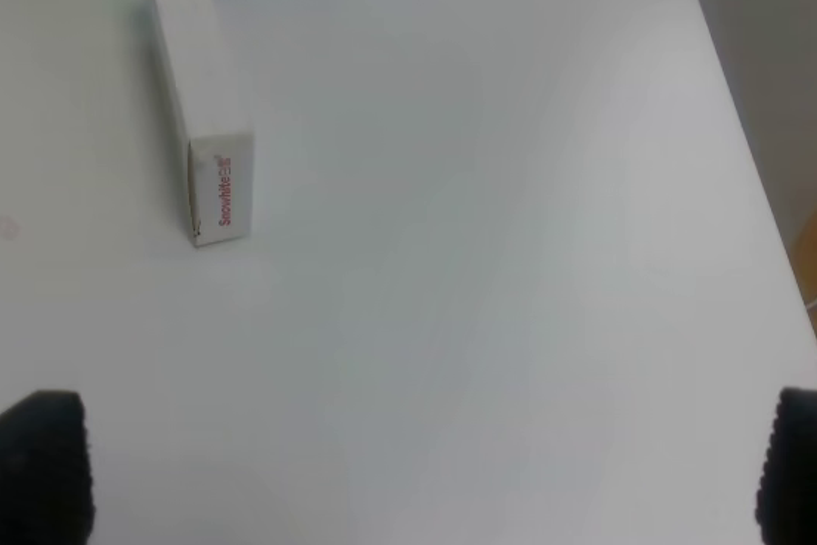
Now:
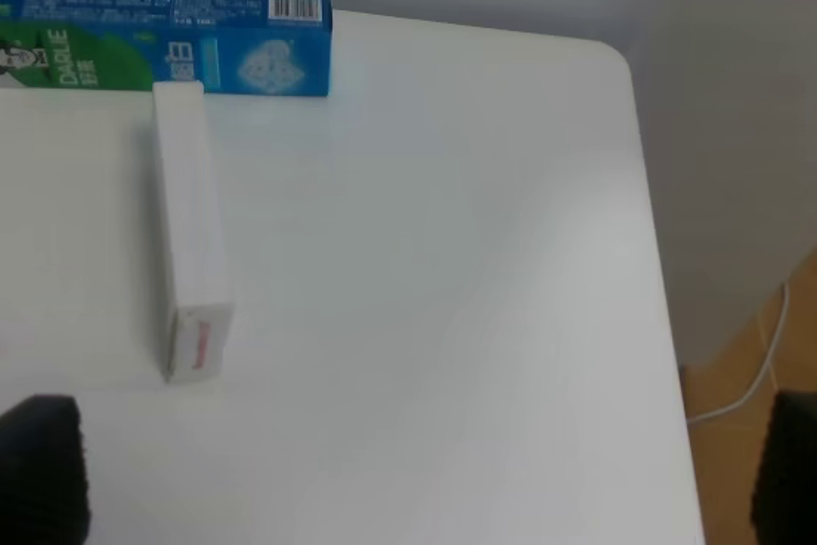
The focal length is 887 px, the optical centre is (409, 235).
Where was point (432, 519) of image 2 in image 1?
[503, 354]
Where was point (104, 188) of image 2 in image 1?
[104, 68]
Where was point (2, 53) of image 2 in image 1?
out of view
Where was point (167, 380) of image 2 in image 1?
[195, 244]
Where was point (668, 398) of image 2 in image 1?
[753, 208]
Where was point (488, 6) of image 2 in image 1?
out of view
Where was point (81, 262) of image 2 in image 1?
[89, 140]
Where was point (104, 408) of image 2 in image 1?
[129, 278]
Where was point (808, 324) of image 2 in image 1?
out of view
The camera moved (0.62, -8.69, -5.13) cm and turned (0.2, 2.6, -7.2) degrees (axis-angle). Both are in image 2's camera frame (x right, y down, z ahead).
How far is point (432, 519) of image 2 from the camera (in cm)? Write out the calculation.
Match in image 1: (503, 354)
Lens distortion: small
Corrected for the turn = (503, 354) rotated by (-0.2, -2.6, 7.2) degrees = (447, 365)
Disparity in y = 365 - 519 = -154 px
Pixels from centre = 365 - 235 = 130 px
Depth = (focal length * move down - pixels from centre * move ahead) / disparity = (887 * (-8.69) - 130 * (-5.13)) / (-154) = (-7708.03 - (-666.9)) / (-154) = -7041.13 / (-154) = 45.7 cm
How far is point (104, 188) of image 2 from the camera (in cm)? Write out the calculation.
Match in image 1: (104, 68)
Lens distortion: small
Corrected for the turn = (104, 68) rotated by (-0.2, -2.6, 7.2) degrees = (82, 28)
Disparity in y = 28 - 188 = -160 px
Pixels from centre = 28 - 235 = -207 px
Depth = (focal length * move down - pixels from centre * move ahead) / disparity = (887 * (-8.69) - (-207) * (-5.13)) / (-160) = (-7708.03 - 1061.91) / (-160) = -8769.94 / (-160) = 54.8 cm
